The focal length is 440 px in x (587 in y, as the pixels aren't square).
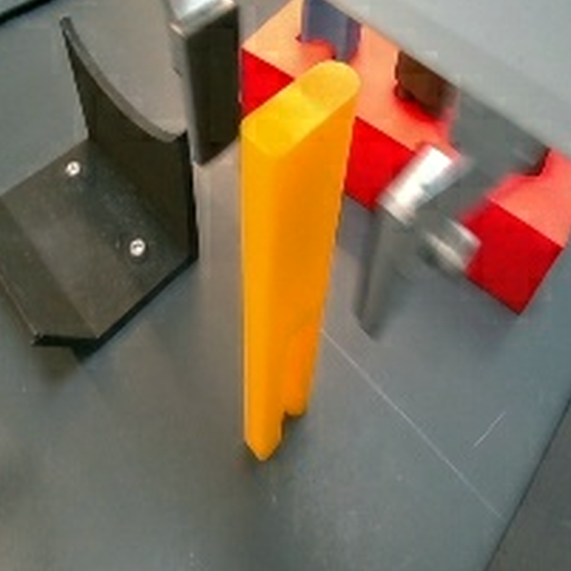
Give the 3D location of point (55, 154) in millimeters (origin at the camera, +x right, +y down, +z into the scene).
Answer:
(-173, -74, 327)

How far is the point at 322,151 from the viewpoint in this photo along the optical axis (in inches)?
4.99

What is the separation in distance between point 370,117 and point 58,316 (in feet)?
0.687

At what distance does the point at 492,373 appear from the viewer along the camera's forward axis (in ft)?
0.870

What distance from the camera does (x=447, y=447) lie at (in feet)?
0.793

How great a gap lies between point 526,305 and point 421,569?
0.476ft

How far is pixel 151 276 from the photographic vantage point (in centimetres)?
27.2

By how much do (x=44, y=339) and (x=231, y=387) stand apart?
0.099 metres

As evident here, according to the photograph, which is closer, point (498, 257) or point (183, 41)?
point (183, 41)

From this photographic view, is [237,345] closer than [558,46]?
No

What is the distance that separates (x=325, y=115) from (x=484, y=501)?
0.607 ft

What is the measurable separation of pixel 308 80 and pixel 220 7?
0.032 metres

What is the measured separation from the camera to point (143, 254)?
27.7 cm

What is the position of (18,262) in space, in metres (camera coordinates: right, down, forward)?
(-0.155, -0.010, 0.251)

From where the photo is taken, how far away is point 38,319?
0.223m

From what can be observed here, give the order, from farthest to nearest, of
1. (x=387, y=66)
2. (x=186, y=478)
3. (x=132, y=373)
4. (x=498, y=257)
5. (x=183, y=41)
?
(x=387, y=66) > (x=498, y=257) > (x=132, y=373) > (x=186, y=478) > (x=183, y=41)

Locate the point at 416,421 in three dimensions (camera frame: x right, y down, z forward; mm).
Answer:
(73, 57, 247)

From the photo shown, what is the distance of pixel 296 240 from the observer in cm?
14.0

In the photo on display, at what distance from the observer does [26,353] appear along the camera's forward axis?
0.250 metres

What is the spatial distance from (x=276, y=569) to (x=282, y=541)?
0.010 m

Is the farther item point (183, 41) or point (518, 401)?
point (518, 401)

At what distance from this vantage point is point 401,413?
0.249m

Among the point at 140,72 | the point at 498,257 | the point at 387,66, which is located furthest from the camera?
the point at 140,72
